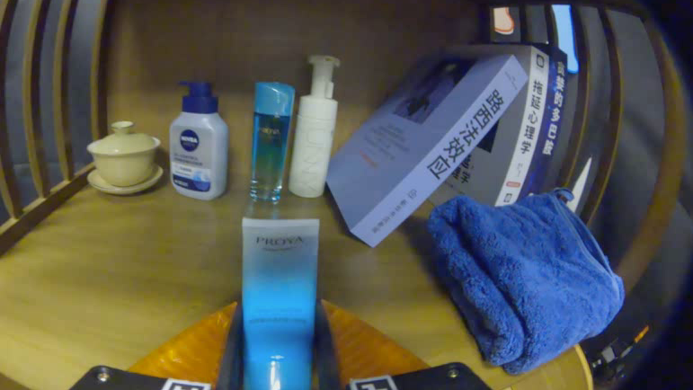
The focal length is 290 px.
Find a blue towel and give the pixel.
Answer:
(524, 279)

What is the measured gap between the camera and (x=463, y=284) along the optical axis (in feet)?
0.621

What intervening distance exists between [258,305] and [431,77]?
12.86 inches

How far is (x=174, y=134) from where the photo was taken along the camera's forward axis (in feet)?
0.812

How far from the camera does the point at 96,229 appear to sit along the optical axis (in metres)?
0.180

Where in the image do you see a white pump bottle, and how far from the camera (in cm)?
[315, 130], 31.4 cm

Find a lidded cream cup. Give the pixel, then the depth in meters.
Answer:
[124, 156], 0.226 meters

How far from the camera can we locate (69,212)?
0.185m

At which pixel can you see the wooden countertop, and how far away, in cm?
[120, 282], 14.1 cm

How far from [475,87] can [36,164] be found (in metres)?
0.413

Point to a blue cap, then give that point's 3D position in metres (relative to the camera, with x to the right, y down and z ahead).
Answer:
[199, 103], at (-0.134, -0.101, 0.240)

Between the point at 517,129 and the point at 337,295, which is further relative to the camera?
the point at 517,129

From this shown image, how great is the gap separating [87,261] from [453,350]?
0.864 ft

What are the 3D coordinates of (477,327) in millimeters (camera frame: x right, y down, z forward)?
(95, 100, 167)

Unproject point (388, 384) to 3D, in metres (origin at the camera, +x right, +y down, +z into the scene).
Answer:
(0.016, 0.063, 0.069)

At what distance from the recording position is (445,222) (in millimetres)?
238

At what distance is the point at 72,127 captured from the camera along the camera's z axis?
0.692 feet

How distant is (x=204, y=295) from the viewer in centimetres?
15.9

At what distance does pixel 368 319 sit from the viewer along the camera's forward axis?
0.573 feet

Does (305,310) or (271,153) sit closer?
(305,310)

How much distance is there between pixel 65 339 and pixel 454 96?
0.364 metres

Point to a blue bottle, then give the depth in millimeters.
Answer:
[270,140], 285 millimeters

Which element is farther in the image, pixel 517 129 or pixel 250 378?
pixel 517 129
